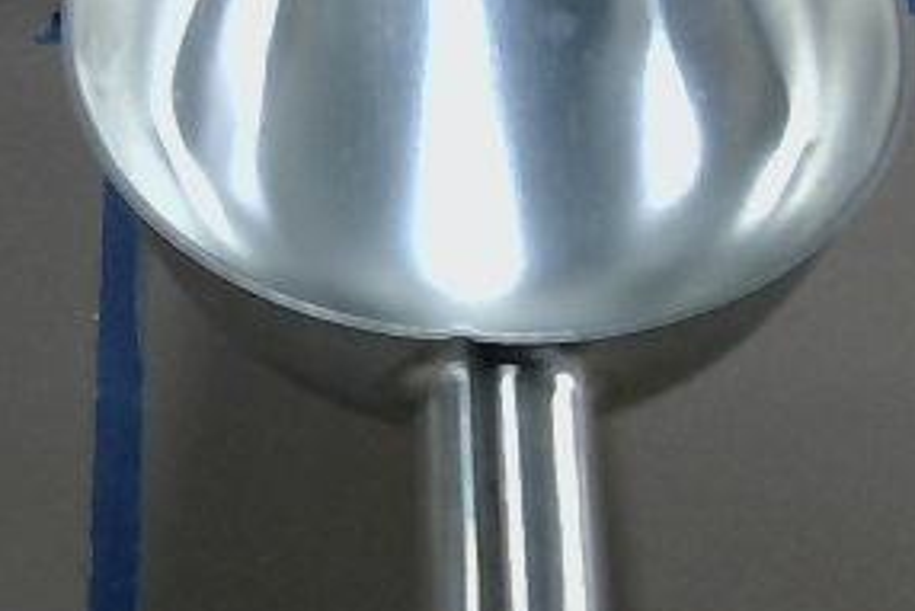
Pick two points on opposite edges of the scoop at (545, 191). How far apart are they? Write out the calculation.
True size ≈ 8.2 cm
Endpoints: (233, 328), (907, 33)
Apparent size = √((907 − 233)² + (328 − 33)²) = 736 px
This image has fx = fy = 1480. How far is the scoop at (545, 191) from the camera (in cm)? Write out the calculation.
Distance from the camera = focal length × true size ÷ apparent size = 1480 × 8.2 ÷ 736 = 16.5 cm
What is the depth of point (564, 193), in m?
0.16
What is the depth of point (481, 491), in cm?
13.4
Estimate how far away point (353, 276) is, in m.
0.15
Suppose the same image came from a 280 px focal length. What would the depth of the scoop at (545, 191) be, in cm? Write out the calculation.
Distance from the camera = focal length × true size ÷ apparent size = 280 × 8.2 ÷ 736 = 3.1 cm
